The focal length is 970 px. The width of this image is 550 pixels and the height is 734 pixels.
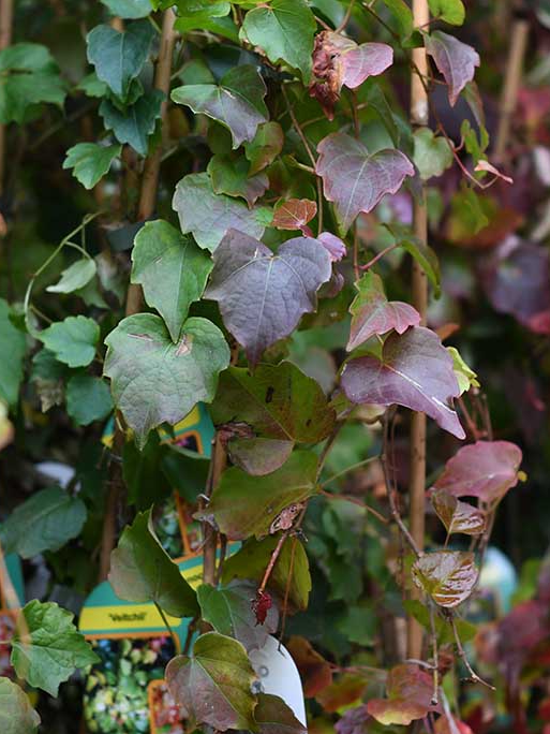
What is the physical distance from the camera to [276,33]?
664mm

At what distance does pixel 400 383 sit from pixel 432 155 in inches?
9.1

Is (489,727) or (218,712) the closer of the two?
(218,712)

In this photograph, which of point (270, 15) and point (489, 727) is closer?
point (270, 15)

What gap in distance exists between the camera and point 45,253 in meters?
1.08

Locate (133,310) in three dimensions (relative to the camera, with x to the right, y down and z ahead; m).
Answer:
(-0.11, -0.04, 0.76)

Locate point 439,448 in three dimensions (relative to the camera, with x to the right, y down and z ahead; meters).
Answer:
(0.22, 0.11, 1.33)

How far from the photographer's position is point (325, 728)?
2.84 ft

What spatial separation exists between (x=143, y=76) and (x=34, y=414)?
42cm

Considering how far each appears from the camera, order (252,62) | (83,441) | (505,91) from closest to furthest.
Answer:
(252,62)
(83,441)
(505,91)

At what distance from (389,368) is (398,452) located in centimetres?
63

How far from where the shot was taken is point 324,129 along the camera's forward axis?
0.77 meters

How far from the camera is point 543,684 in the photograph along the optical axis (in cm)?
115

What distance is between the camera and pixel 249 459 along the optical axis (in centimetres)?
66

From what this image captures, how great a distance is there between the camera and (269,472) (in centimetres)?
66

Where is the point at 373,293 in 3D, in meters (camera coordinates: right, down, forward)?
(0.07, -0.05, 0.66)

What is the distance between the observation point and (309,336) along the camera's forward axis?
1.13m

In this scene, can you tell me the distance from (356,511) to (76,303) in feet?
1.18

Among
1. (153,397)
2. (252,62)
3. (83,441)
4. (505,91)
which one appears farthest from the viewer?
(505,91)

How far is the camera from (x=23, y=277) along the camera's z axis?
108 centimetres

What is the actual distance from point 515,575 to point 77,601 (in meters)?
0.78

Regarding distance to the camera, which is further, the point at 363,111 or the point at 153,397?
the point at 363,111

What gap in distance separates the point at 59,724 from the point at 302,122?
0.58 m
